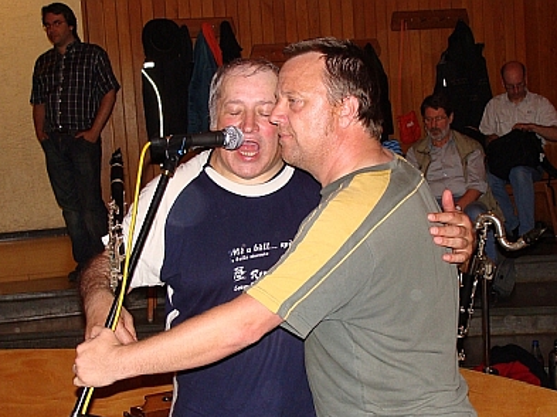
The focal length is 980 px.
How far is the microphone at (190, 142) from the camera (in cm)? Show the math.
Opposite edges: (150, 149), (243, 136)
Physical span parallel to the image plane ≈ 19.1 cm
Span in the image = √((243 - 150)² + (149 - 136)²) = 94 px
Depth = focal length × physical span / span in the image = 980 × 19.1 / 94 = 199.1 cm
